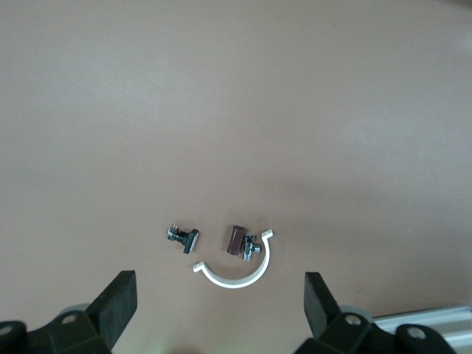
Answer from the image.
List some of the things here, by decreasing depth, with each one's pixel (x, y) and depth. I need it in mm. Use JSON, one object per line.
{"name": "white curved plastic part", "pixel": [245, 282], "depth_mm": 660}
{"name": "black metal connector", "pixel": [188, 240], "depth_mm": 636}

